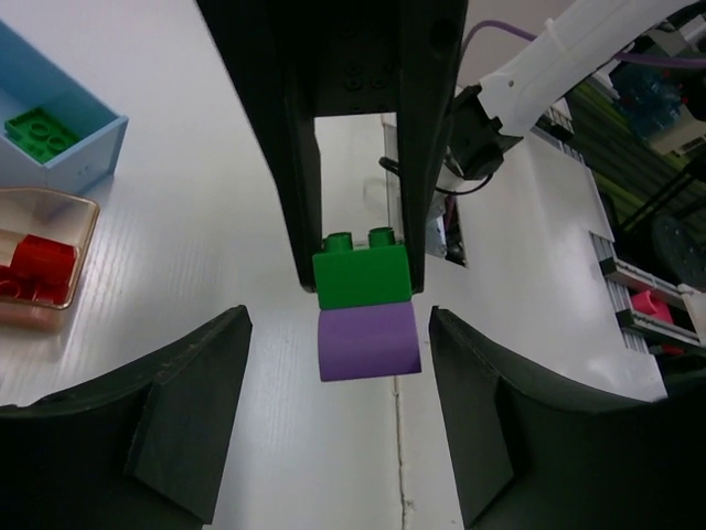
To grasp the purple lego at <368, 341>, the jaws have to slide right.
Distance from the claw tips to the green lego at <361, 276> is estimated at 0.7 in.
